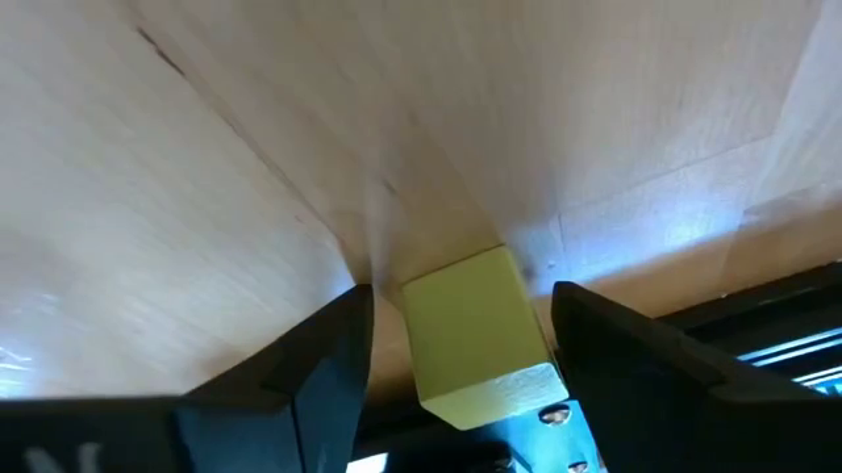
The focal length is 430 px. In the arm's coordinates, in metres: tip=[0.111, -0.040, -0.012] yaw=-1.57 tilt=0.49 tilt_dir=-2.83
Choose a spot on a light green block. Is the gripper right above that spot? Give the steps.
Light green block: at (483, 365)
Going straight down, the gripper lands at: (460, 309)
Gap right in the image ~ -0.001 m
Gap up in the image ~ 0.012 m, ignoring height (the point only appears below the landing spot because of the viewpoint)
Image right, in the arm's axes = (cos(yaw), sin(yaw)) = (cos(-1.57), sin(-1.57)) = (0.001, -1.000)
Image up, in the arm's axes = (-sin(yaw), cos(yaw)) = (1.000, 0.001)
Move = gap right * image right + gap up * image up = -0.001 * (0.001, -1.000) + 0.012 * (1.000, 0.001) = (0.012, 0.001) m
Target = tip + move = (0.111, -0.040) + (0.012, 0.001) = (0.123, -0.039) m
Length of the move = sqrt(0.012**2 + 0.001**2) = 0.012 m
Lined up (within 0.02 m)? 0.012 < 0.02, so yes
